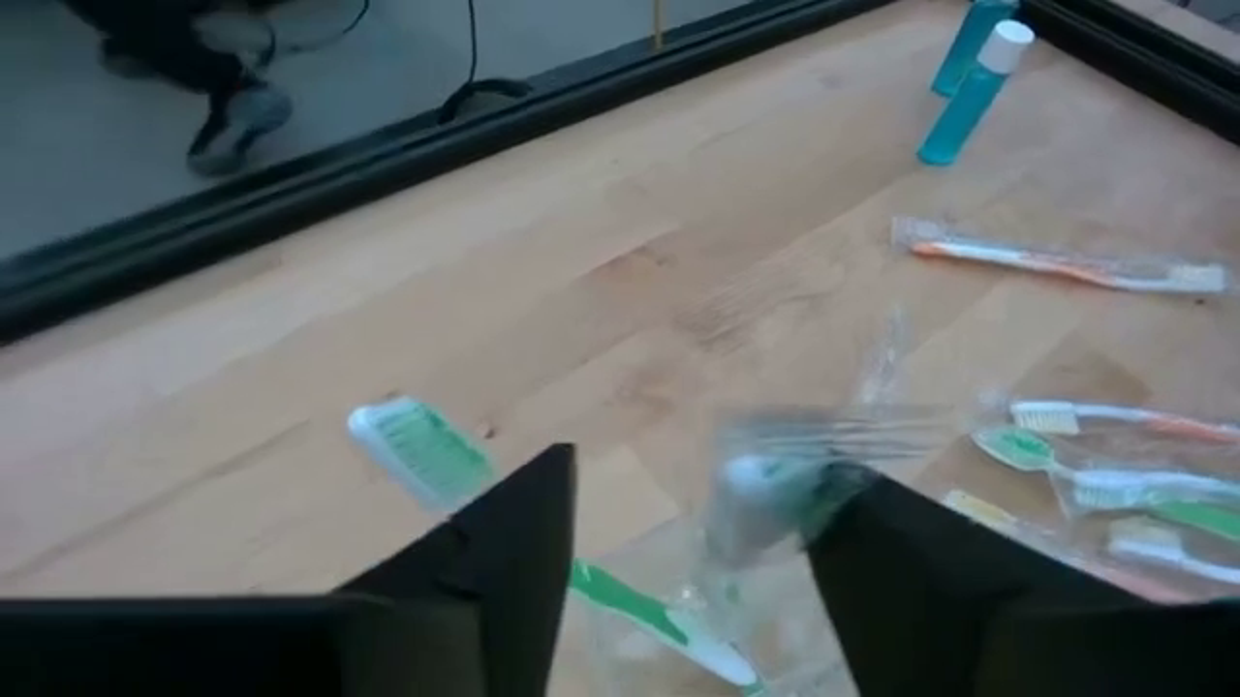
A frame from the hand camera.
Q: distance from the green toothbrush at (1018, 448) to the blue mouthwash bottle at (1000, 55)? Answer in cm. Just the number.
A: 23.4
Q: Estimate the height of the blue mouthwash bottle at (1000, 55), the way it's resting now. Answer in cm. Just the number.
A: 9.0
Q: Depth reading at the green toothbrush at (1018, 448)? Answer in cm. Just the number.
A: 31.0
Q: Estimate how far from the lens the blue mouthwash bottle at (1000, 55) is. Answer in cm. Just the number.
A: 36.9
